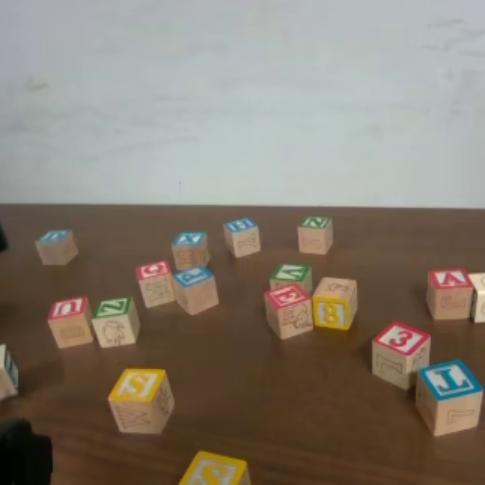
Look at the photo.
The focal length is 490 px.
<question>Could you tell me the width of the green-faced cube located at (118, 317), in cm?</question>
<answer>About 3.7 cm.</answer>
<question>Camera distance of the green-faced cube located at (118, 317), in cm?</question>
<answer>About 40.5 cm.</answer>
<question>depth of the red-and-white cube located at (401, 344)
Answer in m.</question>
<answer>About 0.337 m.</answer>
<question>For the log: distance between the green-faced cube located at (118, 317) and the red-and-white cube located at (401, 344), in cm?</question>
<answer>About 22.8 cm.</answer>
